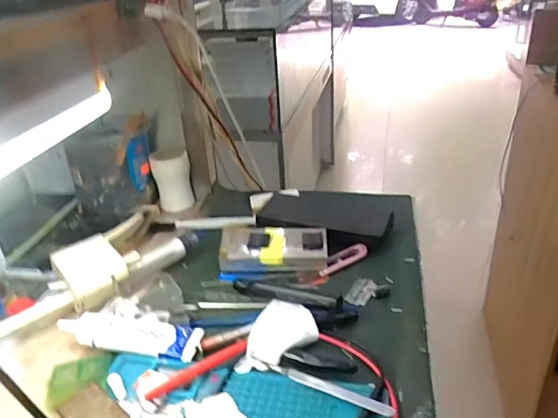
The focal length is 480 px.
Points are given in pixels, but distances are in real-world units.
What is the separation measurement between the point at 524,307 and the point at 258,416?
3.608ft

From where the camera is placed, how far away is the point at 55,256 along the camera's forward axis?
1.683ft

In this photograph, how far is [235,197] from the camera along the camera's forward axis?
28.83 inches

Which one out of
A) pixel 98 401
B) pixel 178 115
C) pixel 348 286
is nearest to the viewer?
pixel 98 401

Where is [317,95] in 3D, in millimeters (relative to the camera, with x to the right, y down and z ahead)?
(175, -519, 2213)

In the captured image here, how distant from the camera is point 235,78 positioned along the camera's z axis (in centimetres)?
134.8

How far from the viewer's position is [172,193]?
68.9 centimetres

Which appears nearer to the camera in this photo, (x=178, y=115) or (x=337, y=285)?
(x=337, y=285)

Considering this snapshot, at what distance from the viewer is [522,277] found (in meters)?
1.264

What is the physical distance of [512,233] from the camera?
1263mm

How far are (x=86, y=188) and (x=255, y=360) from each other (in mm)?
363

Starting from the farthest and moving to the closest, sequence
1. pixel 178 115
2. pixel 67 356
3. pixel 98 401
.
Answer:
pixel 178 115 → pixel 67 356 → pixel 98 401

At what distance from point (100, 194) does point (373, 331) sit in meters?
0.407

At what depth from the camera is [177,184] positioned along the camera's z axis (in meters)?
0.683

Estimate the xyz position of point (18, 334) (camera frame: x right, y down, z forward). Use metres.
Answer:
(-0.258, 0.124, 0.478)

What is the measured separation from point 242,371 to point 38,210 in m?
0.502

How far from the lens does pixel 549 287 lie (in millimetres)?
1093

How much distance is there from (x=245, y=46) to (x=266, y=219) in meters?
0.805

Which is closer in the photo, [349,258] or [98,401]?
[98,401]

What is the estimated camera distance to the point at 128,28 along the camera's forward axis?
464mm

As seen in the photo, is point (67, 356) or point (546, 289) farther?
point (546, 289)

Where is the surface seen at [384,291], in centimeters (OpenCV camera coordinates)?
(11.2, 8.7, 50.8)

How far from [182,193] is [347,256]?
26.4cm
